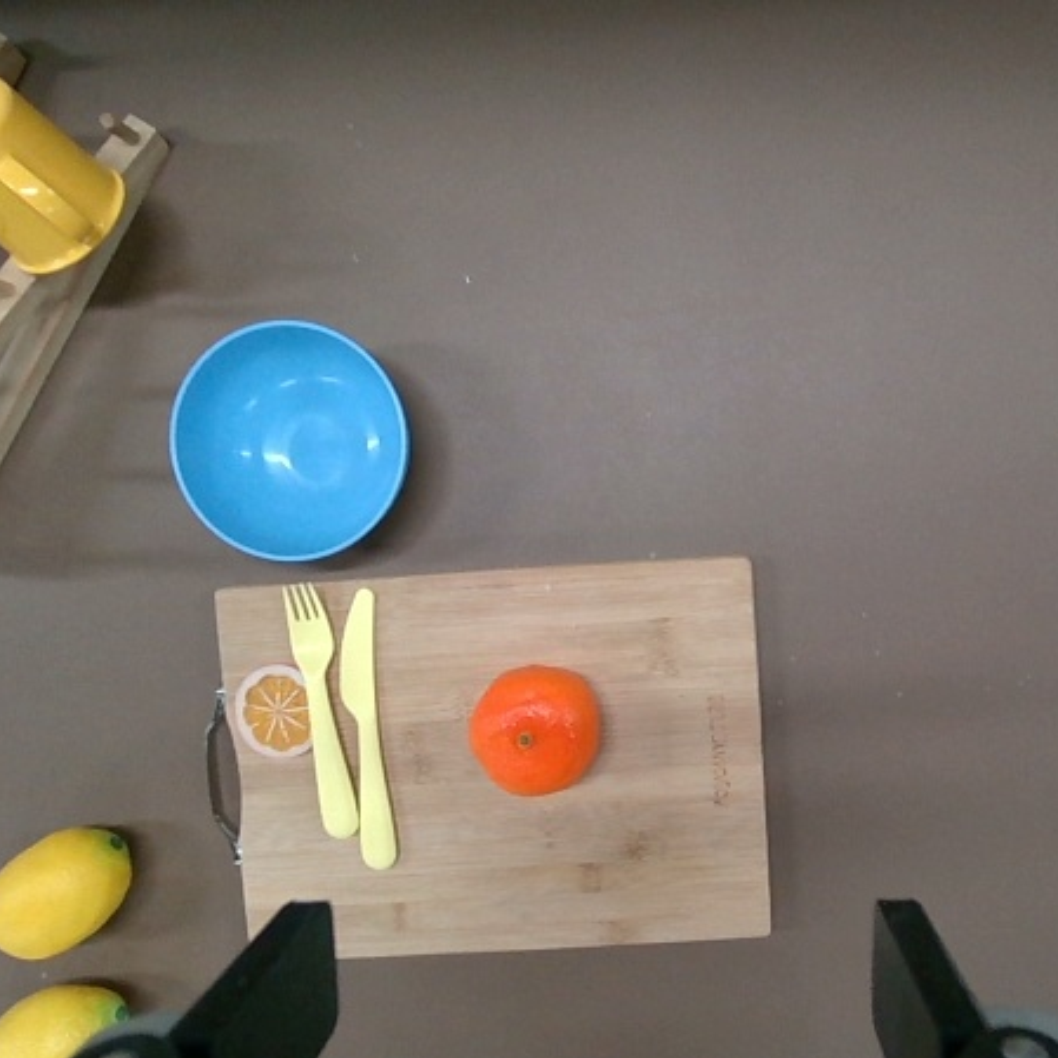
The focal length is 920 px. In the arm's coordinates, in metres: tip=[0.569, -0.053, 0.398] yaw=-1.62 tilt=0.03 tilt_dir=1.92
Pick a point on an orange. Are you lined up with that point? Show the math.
Orange: at (533, 724)
Going straight down, the gripper lands at: (666, 613)
Gap right in the picture ≈ -0.072 m
Gap up in the picture ≈ -0.053 m
Picture right, in the arm's axes = (cos(yaw), sin(yaw)) = (cos(-1.62), sin(-1.62)) = (-0.049, -0.999)
Picture up, in the arm's axes = (-sin(yaw), cos(yaw)) = (0.999, -0.049)
Move = gap right × picture right + gap up × picture up = -0.072 × (-0.049, -0.999) + (-0.053) × (0.999, -0.049) = (-0.049, 0.075) m
New position = tip + move = (0.569, -0.053) + (-0.049, 0.075) = (0.520, 0.022) m
Distance to move = √((-0.049)² + 0.075²) = 0.090 m
Lined up (within 0.02 m)? 0.090 ≥ 0.02, so no
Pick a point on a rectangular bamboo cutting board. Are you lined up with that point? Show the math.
Rectangular bamboo cutting board: at (649, 854)
Going straight down, the gripper lands at: (666, 613)
Gap right in the picture ≈ -0.014 m
Gap up in the picture ≈ -0.150 m
Picture right, in the arm's axes = (cos(yaw), sin(yaw)) = (cos(-1.62), sin(-1.62)) = (-0.049, -0.999)
Picture up, in the arm's axes = (-sin(yaw), cos(yaw)) = (0.999, -0.049)
Move = gap right × picture right + gap up × picture up = -0.014 × (-0.049, -0.999) + (-0.150) × (0.999, -0.049) = (-0.149, 0.021) m
New position = tip + move = (0.569, -0.053) + (-0.149, 0.021) = (0.420, -0.032) m
Distance to move = √((-0.149)² + 0.021²) = 0.150 m
Lined up (within 0.02 m)? 0.150 ≥ 0.02, so no
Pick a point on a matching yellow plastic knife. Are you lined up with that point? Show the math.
Matching yellow plastic knife: at (356, 665)
Going straight down, the gripper lands at: (666, 613)
Gap right in the picture ≈ -0.190 m
Gap up in the picture ≈ -0.029 m
Picture right, in the arm's axes = (cos(yaw), sin(yaw)) = (cos(-1.62), sin(-1.62)) = (-0.049, -0.999)
Picture up, in the arm's axes = (-sin(yaw), cos(yaw)) = (0.999, -0.049)
Move = gap right × picture right + gap up × picture up = -0.190 × (-0.049, -0.999) + (-0.029) × (0.999, -0.049) = (-0.020, 0.191) m
New position = tip + move = (0.569, -0.053) + (-0.020, 0.191) = (0.549, 0.138) m
Distance to move = √((-0.020)² + 0.191²) = 0.192 m
Lined up (within 0.02 m)? 0.192 ≥ 0.02, so no
